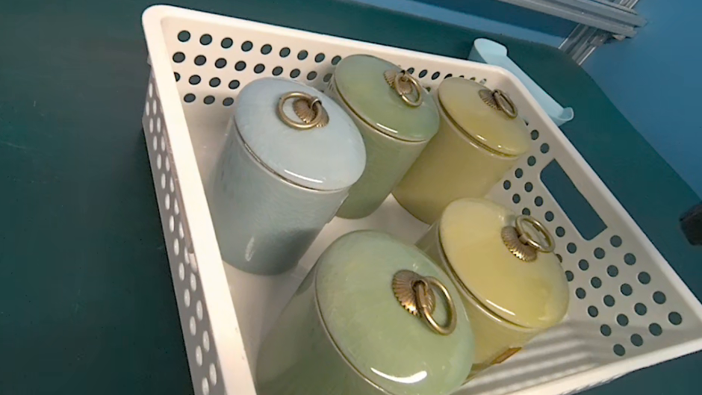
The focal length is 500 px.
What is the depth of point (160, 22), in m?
0.29
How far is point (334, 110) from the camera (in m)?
0.28
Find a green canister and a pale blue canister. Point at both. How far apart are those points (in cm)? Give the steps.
Green canister: at (393, 113), depth ~ 30.7 cm
Pale blue canister: at (289, 169), depth ~ 24.6 cm
Difference across the image ~ 7.1 cm
Depth difference = 30.7 - 24.6 = 6.1 cm
Straight-line distance = sqrt(difference across the image**2 + depth difference**2) = sqrt(7.1**2 + 6.1**2) = 9.4 cm
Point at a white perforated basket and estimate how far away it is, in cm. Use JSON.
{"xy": [647, 324], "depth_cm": 34.9}
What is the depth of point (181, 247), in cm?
25.1
